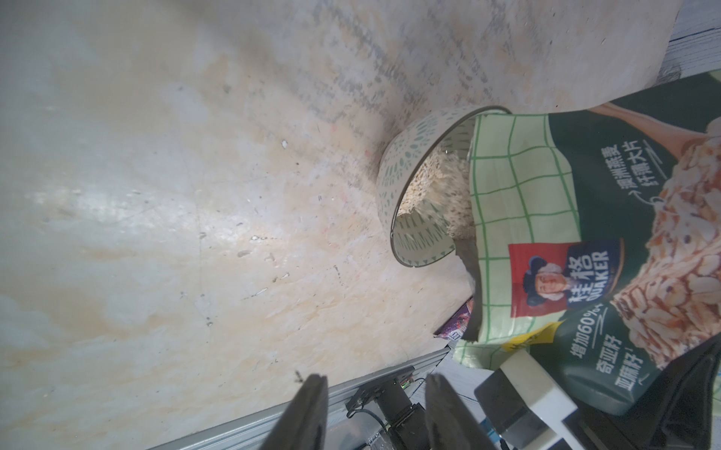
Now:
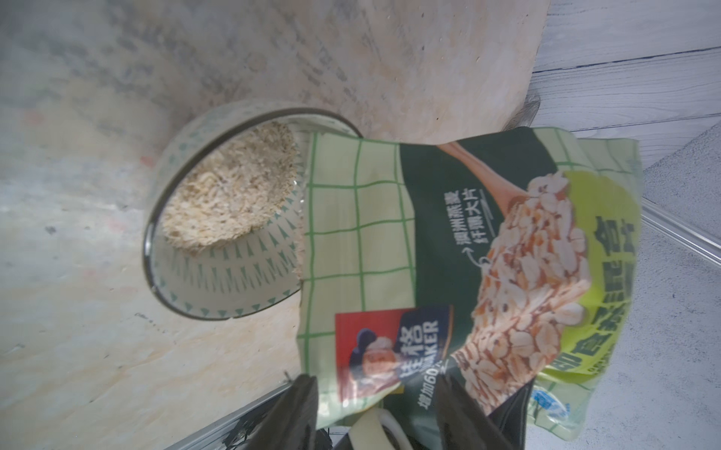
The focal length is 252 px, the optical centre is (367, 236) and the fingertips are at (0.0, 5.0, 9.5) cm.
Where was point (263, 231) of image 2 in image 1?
[420, 209]
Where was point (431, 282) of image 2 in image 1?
[596, 221]
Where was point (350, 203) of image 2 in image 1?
[506, 168]
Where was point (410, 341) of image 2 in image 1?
[579, 268]
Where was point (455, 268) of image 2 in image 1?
[621, 208]
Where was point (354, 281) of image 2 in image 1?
[521, 221]
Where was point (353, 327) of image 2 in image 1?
[525, 254]
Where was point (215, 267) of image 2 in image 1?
[399, 232]
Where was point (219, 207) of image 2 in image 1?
[421, 184]
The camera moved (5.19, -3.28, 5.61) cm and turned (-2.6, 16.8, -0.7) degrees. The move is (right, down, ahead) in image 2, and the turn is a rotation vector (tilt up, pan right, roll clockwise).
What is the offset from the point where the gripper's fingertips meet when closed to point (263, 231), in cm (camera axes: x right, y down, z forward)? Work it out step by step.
Match in image 1: (420, 209)
Lens distortion: small
Corrected for the turn = (420, 209) rotated by (2.6, -16.8, 0.7) degrees = (346, 198)
Disparity in x = 346 - 263 = 83 px
Pixels from centre = 346 - 367 = -21 px
Depth = (focal length × move right - pixels from centre × move ahead) / disparity = (252 × 5.19 - (-21) × 5.61) / 83 = (1307.88 - (-117.81)) / 83 = 1425.69 / 83 = 17.2 cm
Right of the camera = (x - centre x) × depth / focal length = (263 - 367) × 17.2 / 252 = -7.1 cm
Down from the camera = (y - centre y) × depth / focal length = (231 - 236) × 17.2 / 252 = -0.3 cm
Offset = (right, down, depth) - fingertips = (-7.1, -0.3, 17.2) - (0.0, 5.0, 9.5) = (-7.1, -5.3, 7.7) cm
If I closed now, would that point be between the fingertips? no
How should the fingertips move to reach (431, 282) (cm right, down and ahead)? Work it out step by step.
Match in image 1: (596, 221)
Lens distortion: small
Corrected for the turn = (596, 221) rotated by (2.6, -16.8, 0.7) degrees = (488, 215)
Disparity in y = 215 - 282 = -67 px
Pixels from centre = 215 - 236 = -21 px
Depth = (focal length × move down - pixels from centre × move ahead) / disparity = (252 × (-3.28) - (-21) × 5.61) / (-67) = (-826.56 - (-117.81)) / (-67) = -708.75 / (-67) = 10.6 cm
Right of the camera = (x - centre x) × depth / focal length = (431 - 367) × 10.6 / 252 = 2.7 cm
Down from the camera = (y - centre y) × depth / focal length = (282 - 236) × 10.6 / 252 = 1.9 cm
Offset = (right, down, depth) - fingertips = (2.7, 1.9, 10.6) - (0.0, 5.0, 9.5) = (2.7, -3.1, 1.1) cm
If I closed now, would that point be between the fingertips? no
